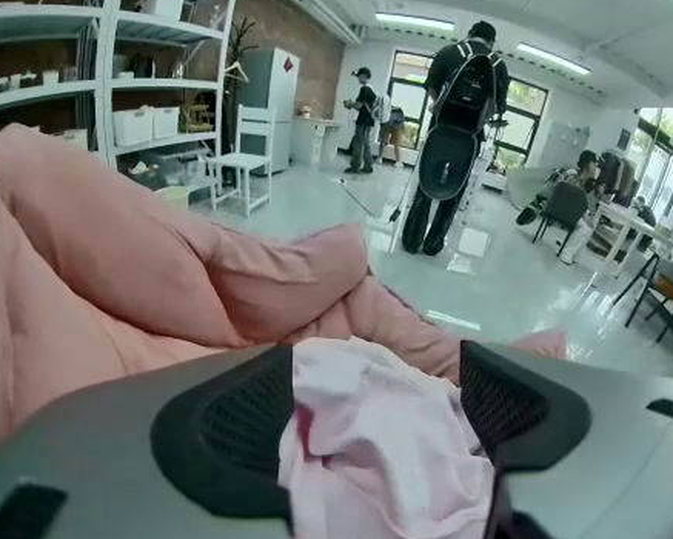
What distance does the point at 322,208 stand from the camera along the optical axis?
2.76 meters

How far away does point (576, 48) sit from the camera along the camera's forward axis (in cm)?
152.1

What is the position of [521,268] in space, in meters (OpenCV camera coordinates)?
(1.930, 0.055, 1.982)

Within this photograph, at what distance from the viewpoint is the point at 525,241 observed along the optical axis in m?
2.58

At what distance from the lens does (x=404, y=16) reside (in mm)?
2713

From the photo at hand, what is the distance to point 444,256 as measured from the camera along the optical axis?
6.901ft

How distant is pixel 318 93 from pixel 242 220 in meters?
4.77

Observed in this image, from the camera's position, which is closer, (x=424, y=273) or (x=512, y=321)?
(x=512, y=321)

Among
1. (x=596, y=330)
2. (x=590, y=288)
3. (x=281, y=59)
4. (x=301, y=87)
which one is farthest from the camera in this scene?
(x=301, y=87)

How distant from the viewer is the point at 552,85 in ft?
10.38

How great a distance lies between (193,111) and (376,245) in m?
2.40

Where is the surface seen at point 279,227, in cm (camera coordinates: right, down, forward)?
(-56.7, -40.5, 228.5)

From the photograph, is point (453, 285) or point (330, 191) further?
point (330, 191)

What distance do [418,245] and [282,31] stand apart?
15.013ft

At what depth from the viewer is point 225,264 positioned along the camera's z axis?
42.6cm

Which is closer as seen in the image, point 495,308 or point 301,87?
point 495,308

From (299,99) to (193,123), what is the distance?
11.091 feet

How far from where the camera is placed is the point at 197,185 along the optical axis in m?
2.31

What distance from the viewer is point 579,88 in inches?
109.30

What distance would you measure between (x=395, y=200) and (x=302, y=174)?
1731 millimetres

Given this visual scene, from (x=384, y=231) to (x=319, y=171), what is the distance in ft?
8.14

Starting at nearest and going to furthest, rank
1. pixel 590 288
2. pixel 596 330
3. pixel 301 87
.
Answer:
1. pixel 596 330
2. pixel 590 288
3. pixel 301 87

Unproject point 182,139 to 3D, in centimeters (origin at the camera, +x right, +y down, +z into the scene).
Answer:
(-151.9, -114.7, 188.0)
